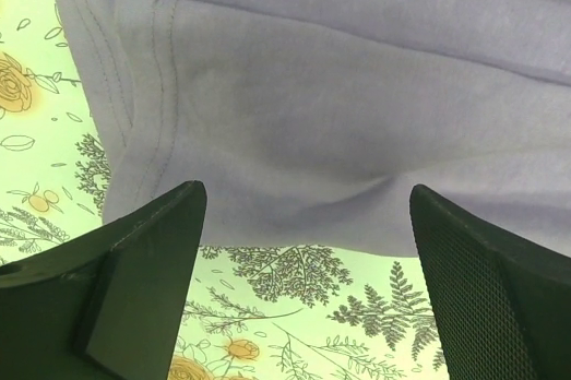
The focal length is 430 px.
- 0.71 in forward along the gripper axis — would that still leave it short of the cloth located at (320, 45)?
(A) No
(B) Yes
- (B) Yes
